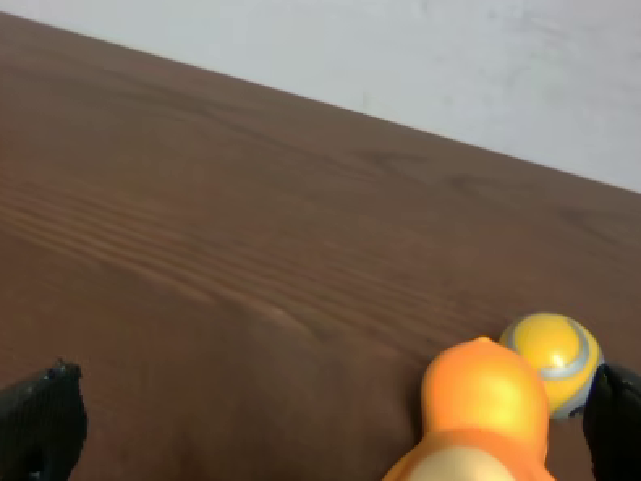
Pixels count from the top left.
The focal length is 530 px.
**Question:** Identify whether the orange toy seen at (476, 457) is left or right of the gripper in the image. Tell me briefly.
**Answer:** Right, that's it.

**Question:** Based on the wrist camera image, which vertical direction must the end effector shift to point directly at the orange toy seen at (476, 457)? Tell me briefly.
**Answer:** Down.

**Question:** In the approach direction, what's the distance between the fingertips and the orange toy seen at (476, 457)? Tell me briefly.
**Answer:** Something like 7 cm.

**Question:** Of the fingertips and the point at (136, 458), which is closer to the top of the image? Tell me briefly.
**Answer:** The fingertips are nearer the top of the image than the point at (136, 458).

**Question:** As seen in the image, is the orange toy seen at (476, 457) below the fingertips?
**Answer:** Yes.

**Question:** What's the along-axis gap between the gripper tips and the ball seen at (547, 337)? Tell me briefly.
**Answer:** Around 15 cm forward.

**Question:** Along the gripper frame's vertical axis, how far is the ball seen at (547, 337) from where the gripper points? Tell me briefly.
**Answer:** It's 12 cm down in the gripper's frame.

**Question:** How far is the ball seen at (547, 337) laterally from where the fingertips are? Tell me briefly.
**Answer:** Should be 12 cm right.

